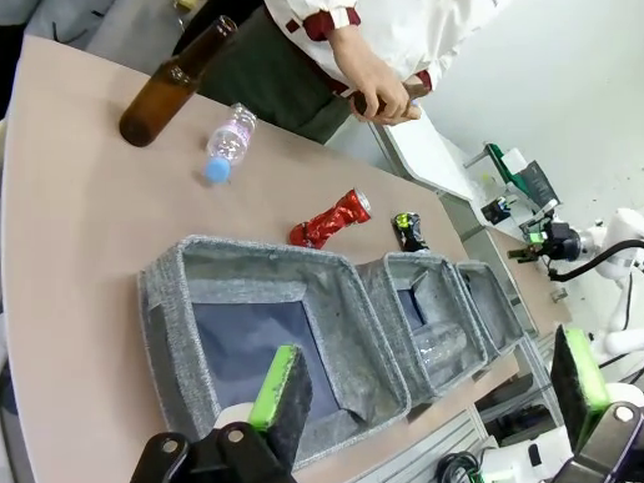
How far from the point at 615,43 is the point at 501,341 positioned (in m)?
2.05

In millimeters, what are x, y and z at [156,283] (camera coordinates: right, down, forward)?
(-153, 40, 400)

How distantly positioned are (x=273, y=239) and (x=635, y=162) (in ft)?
9.24

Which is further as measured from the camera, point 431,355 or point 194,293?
point 431,355

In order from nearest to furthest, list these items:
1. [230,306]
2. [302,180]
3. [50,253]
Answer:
[50,253], [230,306], [302,180]

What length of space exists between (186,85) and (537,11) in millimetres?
1842

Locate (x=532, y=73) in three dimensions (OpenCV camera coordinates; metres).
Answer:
(1.110, -0.894, 2.112)

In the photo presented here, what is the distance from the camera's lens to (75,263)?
0.39m

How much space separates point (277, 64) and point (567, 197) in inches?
102.00

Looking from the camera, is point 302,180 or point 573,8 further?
point 573,8

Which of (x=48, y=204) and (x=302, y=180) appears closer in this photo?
(x=48, y=204)

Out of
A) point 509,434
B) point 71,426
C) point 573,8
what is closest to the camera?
point 71,426

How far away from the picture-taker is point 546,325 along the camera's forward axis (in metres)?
1.88

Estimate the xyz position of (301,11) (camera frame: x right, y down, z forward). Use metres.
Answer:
(-0.035, -0.342, 0.618)

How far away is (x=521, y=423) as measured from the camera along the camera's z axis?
1.98 metres

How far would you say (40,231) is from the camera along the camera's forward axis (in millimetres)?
370

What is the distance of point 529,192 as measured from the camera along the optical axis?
2.27 m

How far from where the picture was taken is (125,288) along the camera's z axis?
419mm

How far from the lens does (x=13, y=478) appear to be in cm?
76.0

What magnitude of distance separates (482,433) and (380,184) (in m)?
0.71

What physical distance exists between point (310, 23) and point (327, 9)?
35 millimetres

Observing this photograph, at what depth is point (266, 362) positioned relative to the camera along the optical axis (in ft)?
1.64

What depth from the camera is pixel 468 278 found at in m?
1.12
